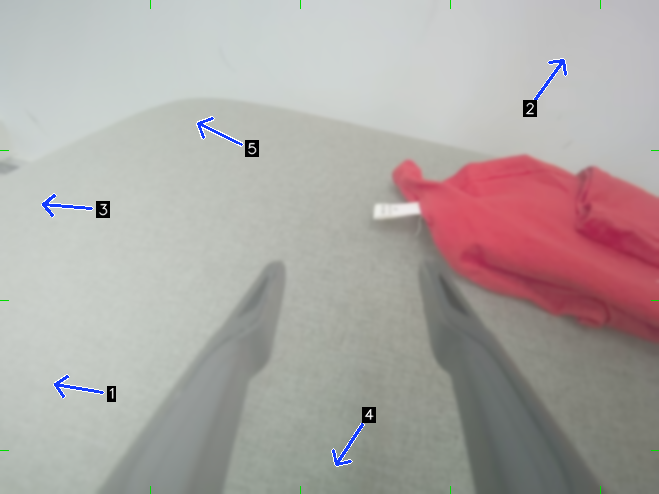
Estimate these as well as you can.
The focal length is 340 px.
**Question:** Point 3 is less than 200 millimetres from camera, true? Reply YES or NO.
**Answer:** NO

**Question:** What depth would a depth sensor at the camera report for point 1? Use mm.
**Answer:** 150 millimetres

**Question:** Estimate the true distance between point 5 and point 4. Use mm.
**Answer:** 352 millimetres

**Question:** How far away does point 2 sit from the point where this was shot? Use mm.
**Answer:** 466 millimetres

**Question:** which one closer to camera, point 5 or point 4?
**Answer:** point 4

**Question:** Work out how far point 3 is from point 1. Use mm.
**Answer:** 153 millimetres

